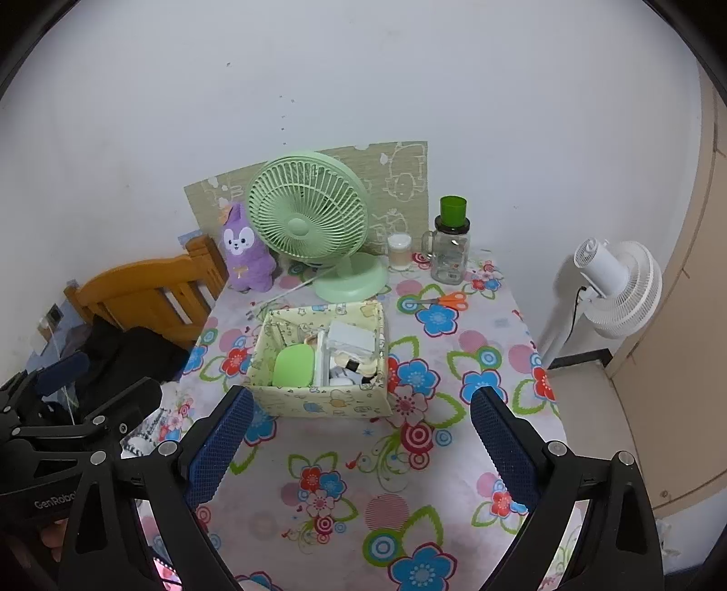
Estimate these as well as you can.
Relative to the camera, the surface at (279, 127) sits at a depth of 0.481 metres.
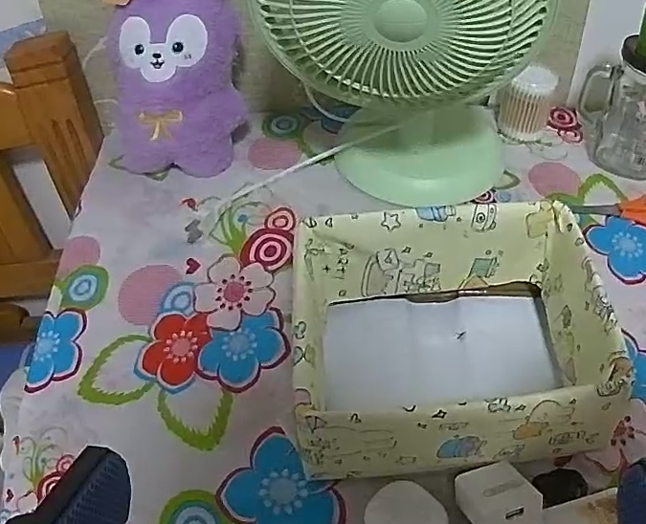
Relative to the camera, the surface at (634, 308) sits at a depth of 0.450 metres.
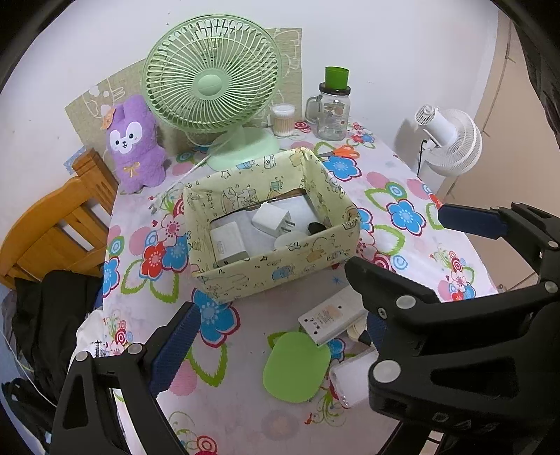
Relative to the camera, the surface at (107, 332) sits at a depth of 0.255 metres.
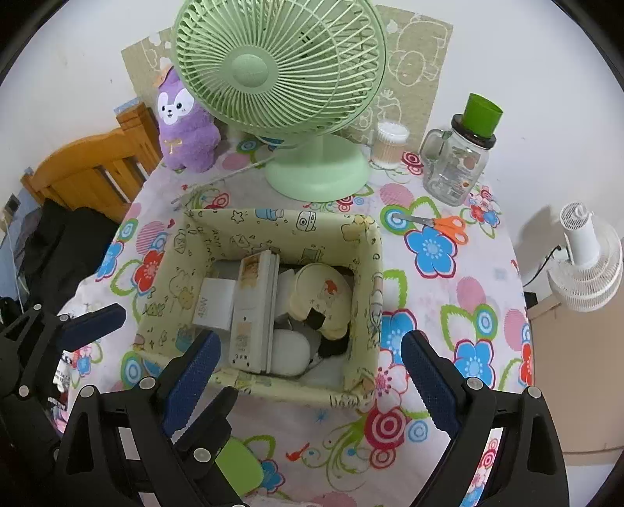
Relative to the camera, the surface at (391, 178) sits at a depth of 0.370 metres.
